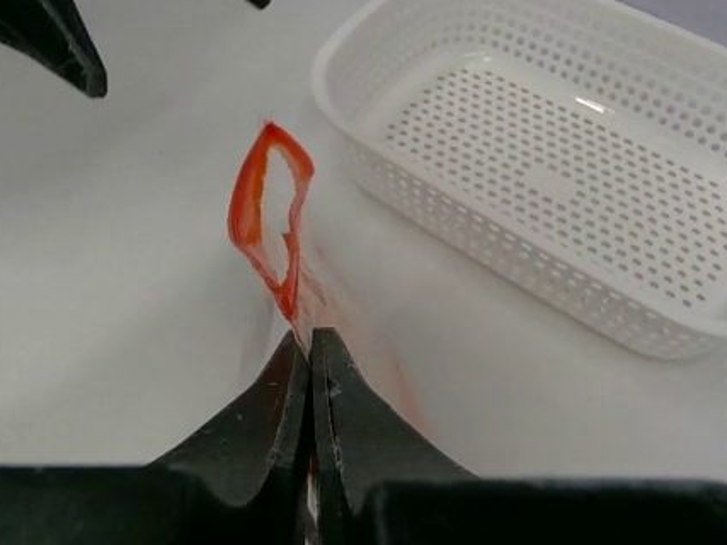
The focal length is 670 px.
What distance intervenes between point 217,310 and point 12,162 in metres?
0.221

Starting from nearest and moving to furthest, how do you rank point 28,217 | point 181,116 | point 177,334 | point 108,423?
point 108,423
point 177,334
point 28,217
point 181,116

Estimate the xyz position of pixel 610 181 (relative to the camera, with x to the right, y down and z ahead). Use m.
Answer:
(0.189, -0.070, 0.519)

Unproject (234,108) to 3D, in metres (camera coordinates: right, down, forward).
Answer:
(-0.109, -0.138, 0.553)

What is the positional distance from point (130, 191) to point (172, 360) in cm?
14.9

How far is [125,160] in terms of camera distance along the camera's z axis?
51.6cm

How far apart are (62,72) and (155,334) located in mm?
258

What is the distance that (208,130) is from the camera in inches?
21.20

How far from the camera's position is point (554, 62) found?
0.560m

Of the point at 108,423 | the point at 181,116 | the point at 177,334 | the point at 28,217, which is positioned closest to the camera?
the point at 108,423

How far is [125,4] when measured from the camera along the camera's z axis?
24.52 inches

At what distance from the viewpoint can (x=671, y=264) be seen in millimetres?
479

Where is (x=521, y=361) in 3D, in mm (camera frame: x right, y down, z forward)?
(102, 57, 439)

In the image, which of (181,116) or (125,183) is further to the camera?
(181,116)

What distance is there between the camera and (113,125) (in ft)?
1.762

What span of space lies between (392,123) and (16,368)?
332mm

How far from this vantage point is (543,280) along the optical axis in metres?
0.428

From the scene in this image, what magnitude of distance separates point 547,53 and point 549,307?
0.231 metres

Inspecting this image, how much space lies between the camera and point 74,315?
441 millimetres

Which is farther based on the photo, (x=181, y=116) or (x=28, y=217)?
(x=181, y=116)

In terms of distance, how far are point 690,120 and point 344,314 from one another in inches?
12.30

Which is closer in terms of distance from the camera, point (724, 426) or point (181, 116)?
point (724, 426)

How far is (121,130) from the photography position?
0.534m
